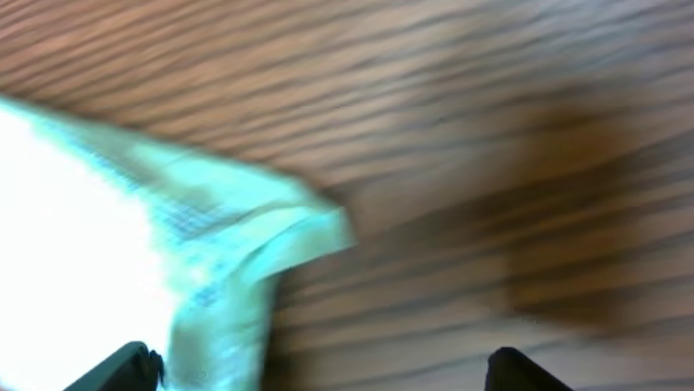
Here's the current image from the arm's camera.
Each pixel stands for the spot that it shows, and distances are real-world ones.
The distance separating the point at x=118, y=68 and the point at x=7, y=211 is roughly 4.7 cm.
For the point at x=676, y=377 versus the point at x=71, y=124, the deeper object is the point at x=71, y=124.
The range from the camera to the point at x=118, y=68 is 13.6 cm.
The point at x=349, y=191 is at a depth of 12.0 cm.
